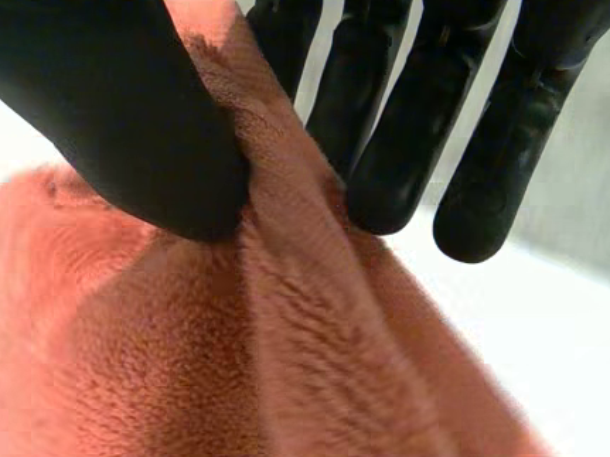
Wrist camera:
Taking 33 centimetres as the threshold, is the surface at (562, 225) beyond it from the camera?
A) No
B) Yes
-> B
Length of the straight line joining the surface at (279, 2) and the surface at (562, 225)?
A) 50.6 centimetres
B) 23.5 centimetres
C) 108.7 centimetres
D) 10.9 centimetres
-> A
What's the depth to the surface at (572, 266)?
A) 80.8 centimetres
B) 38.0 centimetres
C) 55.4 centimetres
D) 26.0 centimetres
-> C
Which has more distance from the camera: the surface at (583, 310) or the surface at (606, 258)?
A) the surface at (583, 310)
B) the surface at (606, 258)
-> B
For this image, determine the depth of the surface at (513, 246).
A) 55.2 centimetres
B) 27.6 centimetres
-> A
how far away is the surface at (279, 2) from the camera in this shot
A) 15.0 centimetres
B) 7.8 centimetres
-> A
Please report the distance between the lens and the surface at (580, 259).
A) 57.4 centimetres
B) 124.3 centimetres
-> A
